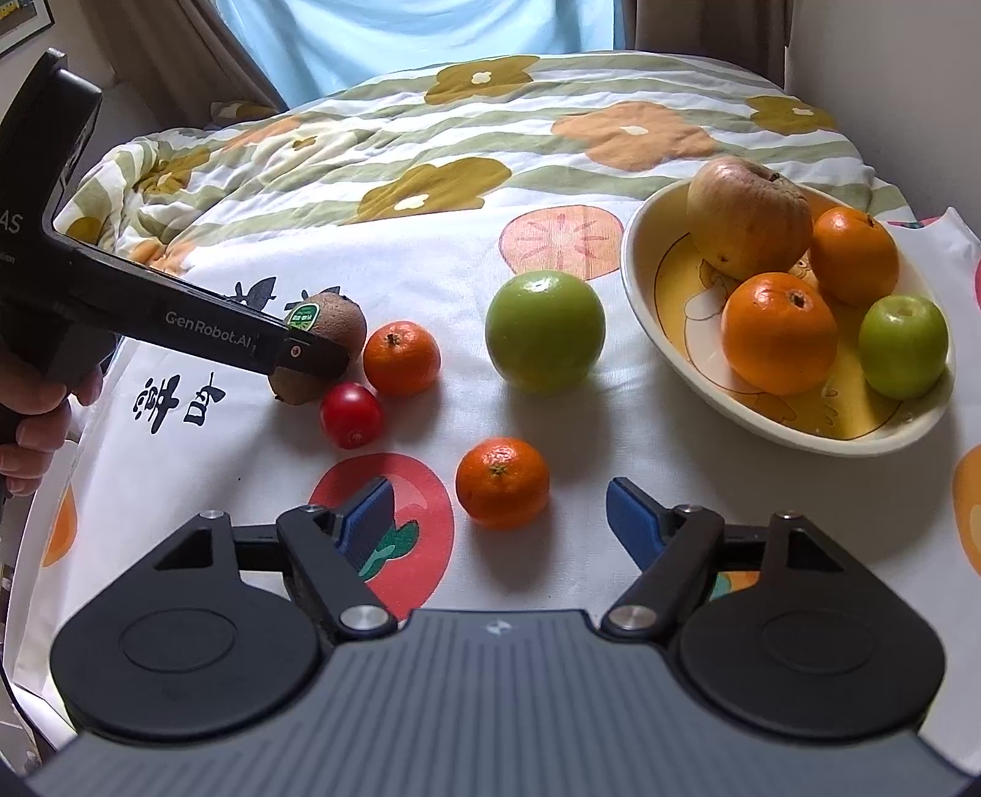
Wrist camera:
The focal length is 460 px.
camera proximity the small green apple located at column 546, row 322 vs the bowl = the small green apple
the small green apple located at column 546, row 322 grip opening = 5.2 cm
